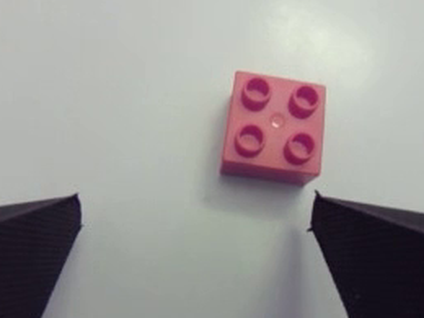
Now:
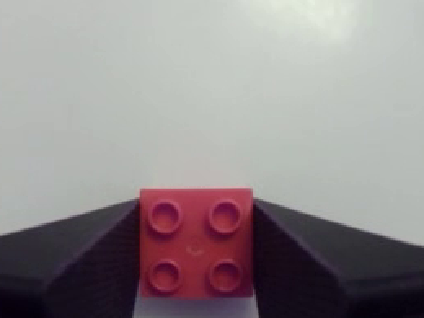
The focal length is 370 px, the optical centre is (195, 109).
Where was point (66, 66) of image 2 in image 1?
[131, 35]
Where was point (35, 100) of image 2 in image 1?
[97, 61]
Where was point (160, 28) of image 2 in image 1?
[220, 14]
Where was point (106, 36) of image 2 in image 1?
[171, 15]
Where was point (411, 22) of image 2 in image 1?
out of view
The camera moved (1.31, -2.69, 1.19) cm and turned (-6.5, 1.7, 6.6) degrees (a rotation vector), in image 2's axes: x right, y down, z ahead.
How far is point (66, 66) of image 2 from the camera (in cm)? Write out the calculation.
Same point in image 1: (131, 35)
Lens distortion: too large to triangulate
Depth by eye ≈ 13.0 cm
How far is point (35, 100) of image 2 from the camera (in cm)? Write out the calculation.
Same point in image 1: (97, 61)
Lens distortion: too large to triangulate
Depth by eye ≈ 12.8 cm
